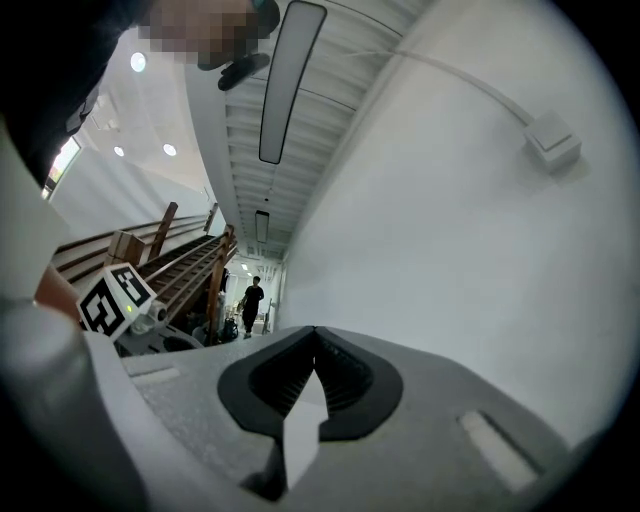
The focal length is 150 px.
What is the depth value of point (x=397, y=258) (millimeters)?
Point (x=397, y=258) sits 441 mm from the camera.

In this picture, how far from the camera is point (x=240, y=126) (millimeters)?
Point (x=240, y=126) sits 1130 mm from the camera.

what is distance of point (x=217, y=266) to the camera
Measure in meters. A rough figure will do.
Point (x=217, y=266) has a depth from the camera of 2.45 m.

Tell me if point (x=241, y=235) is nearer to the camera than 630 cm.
yes

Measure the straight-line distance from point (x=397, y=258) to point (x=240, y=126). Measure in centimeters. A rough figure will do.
From point (x=397, y=258) to point (x=240, y=126) it is 178 cm.

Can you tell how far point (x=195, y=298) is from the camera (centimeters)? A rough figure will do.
The camera sees point (x=195, y=298) at a depth of 179 cm.

